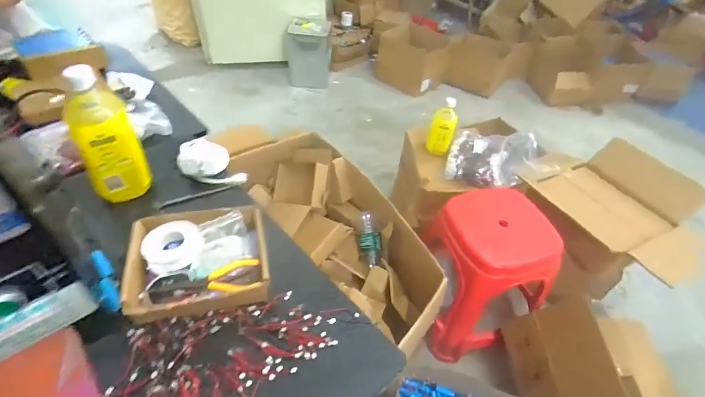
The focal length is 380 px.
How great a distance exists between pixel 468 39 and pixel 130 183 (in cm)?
201.3

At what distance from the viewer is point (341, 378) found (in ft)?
1.47

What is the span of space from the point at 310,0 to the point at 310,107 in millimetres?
547

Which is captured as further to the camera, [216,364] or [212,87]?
[212,87]

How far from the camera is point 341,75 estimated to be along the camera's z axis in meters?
2.21

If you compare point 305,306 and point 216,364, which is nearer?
point 216,364

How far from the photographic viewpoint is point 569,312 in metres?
0.86

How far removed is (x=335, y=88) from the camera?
2158 millimetres

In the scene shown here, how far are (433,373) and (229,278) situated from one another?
688mm

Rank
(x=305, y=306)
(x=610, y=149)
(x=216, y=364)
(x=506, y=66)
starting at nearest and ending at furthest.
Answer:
(x=216, y=364), (x=305, y=306), (x=610, y=149), (x=506, y=66)

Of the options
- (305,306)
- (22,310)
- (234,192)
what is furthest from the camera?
(234,192)

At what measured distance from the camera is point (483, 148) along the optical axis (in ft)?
3.93

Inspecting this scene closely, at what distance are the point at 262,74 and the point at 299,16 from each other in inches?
15.88

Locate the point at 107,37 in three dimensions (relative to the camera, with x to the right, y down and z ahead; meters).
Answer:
(-1.401, -0.918, 2.148)

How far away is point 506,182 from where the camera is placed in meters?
1.15

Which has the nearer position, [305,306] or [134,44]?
[305,306]

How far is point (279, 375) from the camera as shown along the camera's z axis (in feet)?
1.45

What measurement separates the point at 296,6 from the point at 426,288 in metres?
1.68

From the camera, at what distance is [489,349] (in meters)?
1.12

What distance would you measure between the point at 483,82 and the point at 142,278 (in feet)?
6.67

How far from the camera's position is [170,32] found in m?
2.14

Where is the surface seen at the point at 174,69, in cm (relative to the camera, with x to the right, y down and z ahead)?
(-103.3, -75.1, 218.8)

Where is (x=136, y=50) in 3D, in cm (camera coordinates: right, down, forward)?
(-126.5, -86.8, 220.7)
